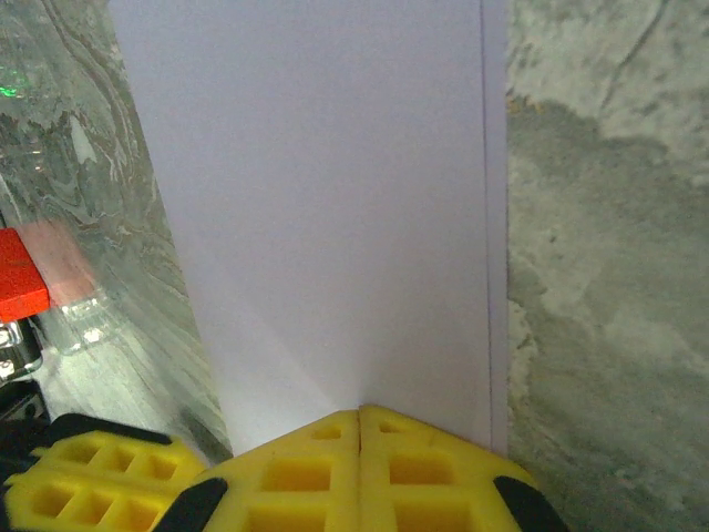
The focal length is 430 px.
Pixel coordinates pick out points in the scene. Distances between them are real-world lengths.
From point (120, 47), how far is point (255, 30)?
0.061 meters

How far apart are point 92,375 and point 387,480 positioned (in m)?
0.302

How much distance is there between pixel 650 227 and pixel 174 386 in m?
0.179

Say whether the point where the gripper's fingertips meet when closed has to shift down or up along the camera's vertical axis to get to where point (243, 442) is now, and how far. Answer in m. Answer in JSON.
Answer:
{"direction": "down", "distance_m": 0.025}

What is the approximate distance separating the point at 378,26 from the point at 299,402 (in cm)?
8.7

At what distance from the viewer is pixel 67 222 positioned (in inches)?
8.33

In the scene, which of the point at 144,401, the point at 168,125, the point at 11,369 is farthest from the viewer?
the point at 11,369

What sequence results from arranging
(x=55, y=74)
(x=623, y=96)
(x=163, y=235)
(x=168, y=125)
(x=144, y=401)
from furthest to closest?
(x=144, y=401), (x=55, y=74), (x=163, y=235), (x=168, y=125), (x=623, y=96)

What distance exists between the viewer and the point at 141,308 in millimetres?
176

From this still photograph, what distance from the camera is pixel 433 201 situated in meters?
0.065

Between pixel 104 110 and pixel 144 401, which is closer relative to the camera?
pixel 104 110

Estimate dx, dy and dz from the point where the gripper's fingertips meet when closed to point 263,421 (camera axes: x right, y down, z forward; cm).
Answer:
(-2.9, 1.1, 3.7)

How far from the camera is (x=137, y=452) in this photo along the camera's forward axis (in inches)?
5.62

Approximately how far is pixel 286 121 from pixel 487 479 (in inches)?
2.71

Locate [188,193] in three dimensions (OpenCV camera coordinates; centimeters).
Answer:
(-4.5, -2.0, 11.6)

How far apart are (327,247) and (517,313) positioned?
0.038m

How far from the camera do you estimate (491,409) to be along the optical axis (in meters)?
0.070

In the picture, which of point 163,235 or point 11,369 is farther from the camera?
point 11,369

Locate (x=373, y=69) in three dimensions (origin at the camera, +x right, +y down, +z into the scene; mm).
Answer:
(3, -29, 64)

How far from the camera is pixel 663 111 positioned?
43 mm

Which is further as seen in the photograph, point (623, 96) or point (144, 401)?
point (144, 401)

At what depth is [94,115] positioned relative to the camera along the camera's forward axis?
143mm

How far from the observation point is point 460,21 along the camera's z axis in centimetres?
5.3

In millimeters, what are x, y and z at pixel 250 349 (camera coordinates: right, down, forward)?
(-29, 23, 120)

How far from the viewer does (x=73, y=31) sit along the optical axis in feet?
0.438

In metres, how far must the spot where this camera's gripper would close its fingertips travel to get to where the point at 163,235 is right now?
0.088

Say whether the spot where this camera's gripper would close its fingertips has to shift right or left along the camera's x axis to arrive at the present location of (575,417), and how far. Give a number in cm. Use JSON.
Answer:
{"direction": "right", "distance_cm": 3.0}
